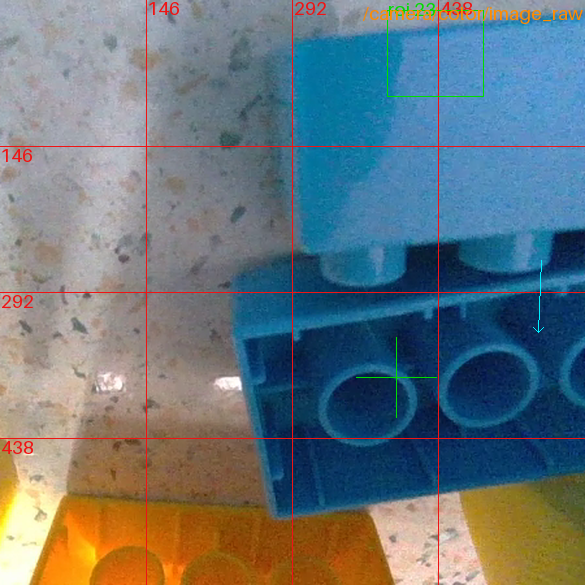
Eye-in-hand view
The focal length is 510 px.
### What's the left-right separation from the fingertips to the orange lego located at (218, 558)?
Left by 3 millimeters

